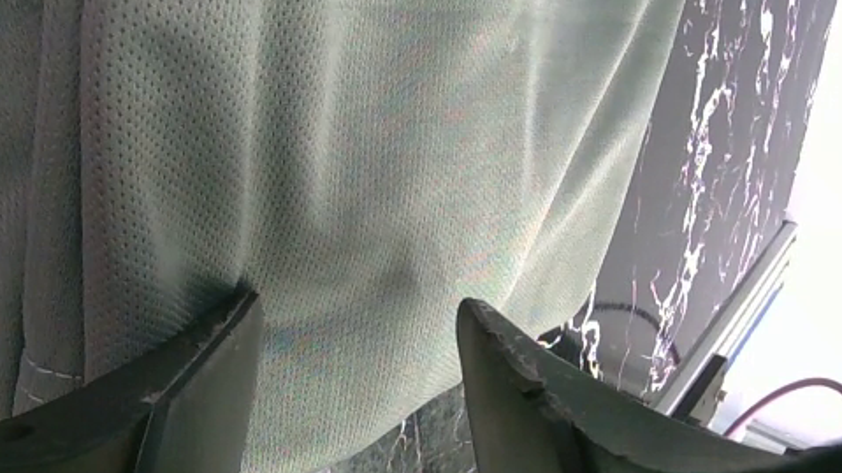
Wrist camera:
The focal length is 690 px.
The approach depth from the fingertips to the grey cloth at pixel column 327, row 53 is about 2.8 cm.
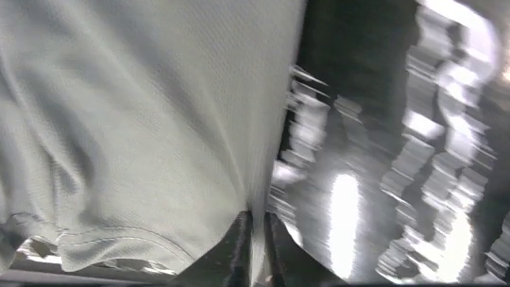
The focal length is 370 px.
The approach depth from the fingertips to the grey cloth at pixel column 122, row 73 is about 3.4 cm.
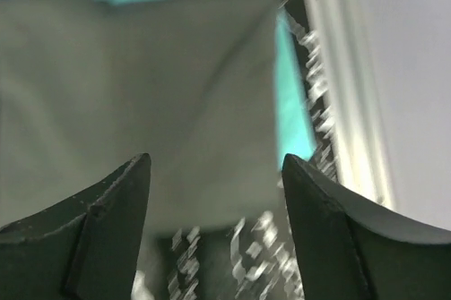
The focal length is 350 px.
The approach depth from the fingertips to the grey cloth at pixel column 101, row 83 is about 10.9 cm.
